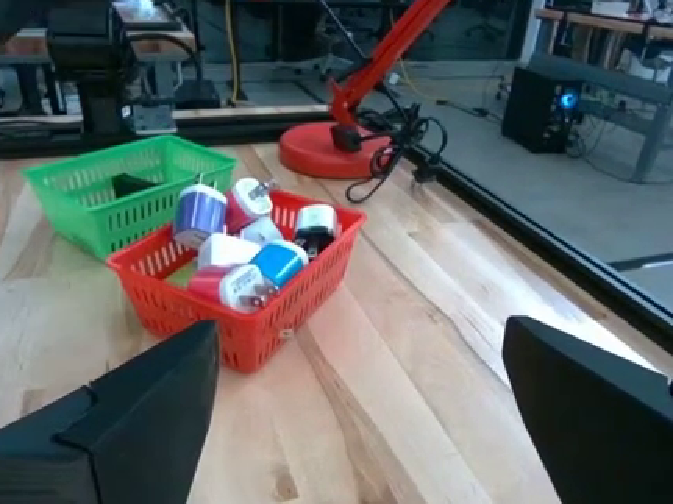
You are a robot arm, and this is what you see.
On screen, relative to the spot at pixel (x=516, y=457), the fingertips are higher.
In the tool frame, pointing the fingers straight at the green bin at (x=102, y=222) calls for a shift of 18.2 cm left and 5.0 cm down.
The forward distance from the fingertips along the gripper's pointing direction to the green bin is 27.3 cm.
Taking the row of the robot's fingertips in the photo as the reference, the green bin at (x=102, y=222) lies above it.
